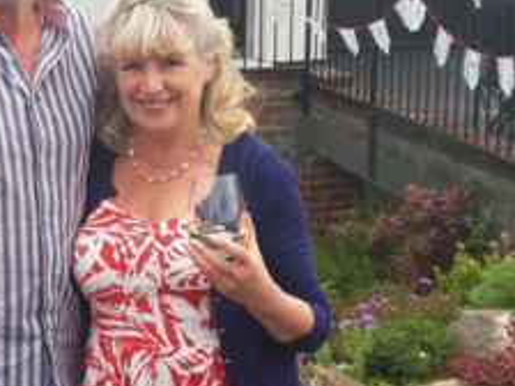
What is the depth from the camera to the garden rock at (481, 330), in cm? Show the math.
Edge pixels: (451, 333), (508, 333)
Real size parallel to the image plane ≈ 25.1 cm
Apparent size = 508 − 451 = 57 px
Focal length ≈ 1160 px
Depth = focal length × real size ÷ apparent size = 1160 × 25.1 ÷ 57 = 510.8 cm
